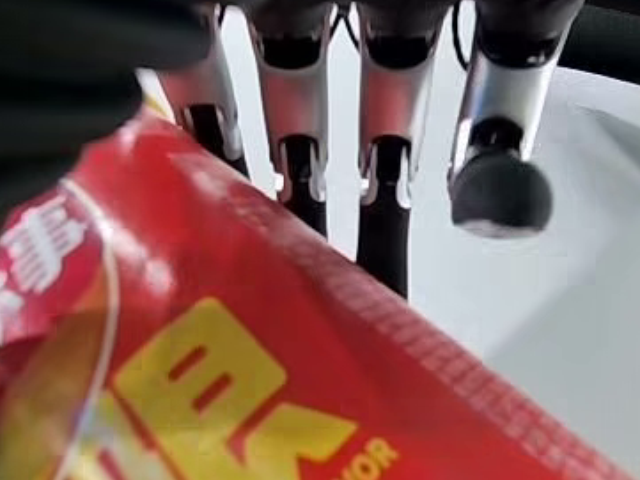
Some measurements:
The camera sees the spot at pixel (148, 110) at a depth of 11.9 centimeters.
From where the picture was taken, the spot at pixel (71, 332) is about 8.7 centimeters away.
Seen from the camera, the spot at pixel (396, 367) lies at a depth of 8.5 centimeters.
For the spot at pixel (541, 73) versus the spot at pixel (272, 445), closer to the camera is the spot at pixel (272, 445).
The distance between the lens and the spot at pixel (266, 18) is 11.3 centimeters.
